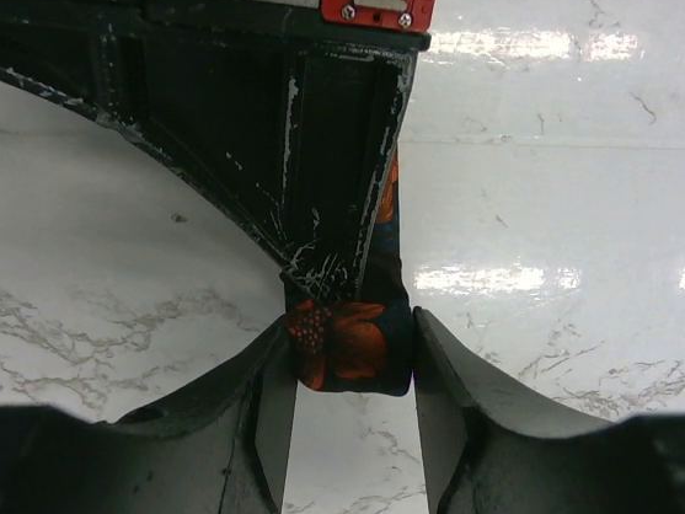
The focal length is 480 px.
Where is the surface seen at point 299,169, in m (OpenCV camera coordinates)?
(-0.010, -0.021, 0.118)

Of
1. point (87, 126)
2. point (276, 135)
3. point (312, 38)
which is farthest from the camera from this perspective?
point (87, 126)

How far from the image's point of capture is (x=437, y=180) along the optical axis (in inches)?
6.48

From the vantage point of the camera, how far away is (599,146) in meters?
0.162

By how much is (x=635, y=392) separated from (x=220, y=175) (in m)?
0.175

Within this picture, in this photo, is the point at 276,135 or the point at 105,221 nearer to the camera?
the point at 276,135

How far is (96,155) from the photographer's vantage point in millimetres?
162

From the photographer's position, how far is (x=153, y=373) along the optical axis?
180 millimetres

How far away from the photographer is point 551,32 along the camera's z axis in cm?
15.4

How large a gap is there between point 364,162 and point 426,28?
1.43 inches

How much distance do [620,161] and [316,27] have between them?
0.420 ft

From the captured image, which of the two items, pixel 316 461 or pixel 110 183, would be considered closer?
pixel 110 183

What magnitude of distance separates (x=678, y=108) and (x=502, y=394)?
0.137m

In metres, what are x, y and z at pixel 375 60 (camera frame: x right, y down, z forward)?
(0.007, -0.039, 0.095)

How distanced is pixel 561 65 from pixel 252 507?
156 mm

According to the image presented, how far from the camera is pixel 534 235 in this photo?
0.555ft

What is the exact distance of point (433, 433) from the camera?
0.333 feet

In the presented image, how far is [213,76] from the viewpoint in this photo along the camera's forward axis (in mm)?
105

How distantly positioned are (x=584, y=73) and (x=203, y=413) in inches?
6.13

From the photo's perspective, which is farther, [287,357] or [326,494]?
[326,494]

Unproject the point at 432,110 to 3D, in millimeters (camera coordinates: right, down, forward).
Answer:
(30, -49, 159)

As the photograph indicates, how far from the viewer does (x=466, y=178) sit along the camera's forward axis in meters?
0.164

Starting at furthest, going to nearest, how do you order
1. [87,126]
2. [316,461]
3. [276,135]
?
[316,461], [87,126], [276,135]
